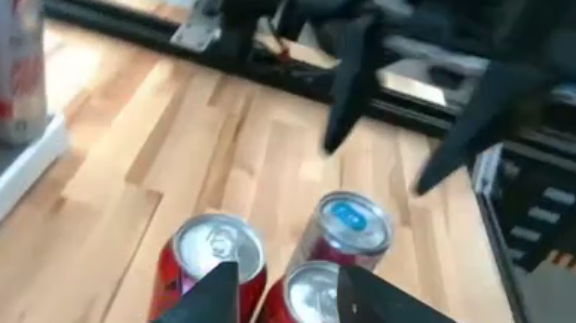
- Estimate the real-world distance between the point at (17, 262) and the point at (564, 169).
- 28.3 inches
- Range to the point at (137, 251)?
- 15.7 inches
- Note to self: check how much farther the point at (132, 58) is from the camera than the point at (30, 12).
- 12.1 inches
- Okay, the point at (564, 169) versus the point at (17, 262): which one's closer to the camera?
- The point at (17, 262)
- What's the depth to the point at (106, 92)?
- 22.4 inches
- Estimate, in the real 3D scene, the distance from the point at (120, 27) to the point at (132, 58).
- 2.6 inches
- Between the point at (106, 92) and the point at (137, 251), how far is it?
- 9.9 inches
